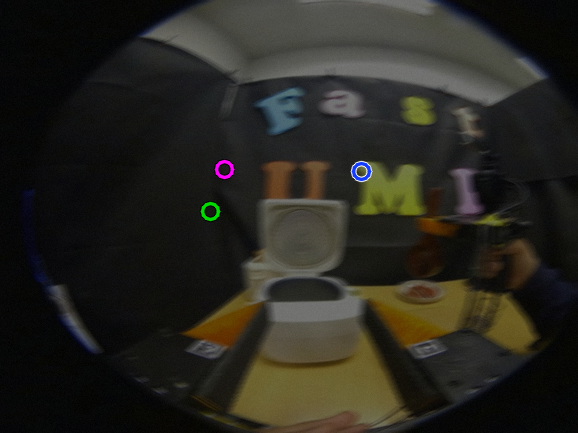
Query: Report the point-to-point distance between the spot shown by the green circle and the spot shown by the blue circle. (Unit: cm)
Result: about 74.9 cm
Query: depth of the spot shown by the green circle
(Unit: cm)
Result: about 87.7 cm
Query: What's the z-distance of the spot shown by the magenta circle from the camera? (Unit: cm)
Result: about 91.9 cm
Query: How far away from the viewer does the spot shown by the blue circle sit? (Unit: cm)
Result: about 84.2 cm
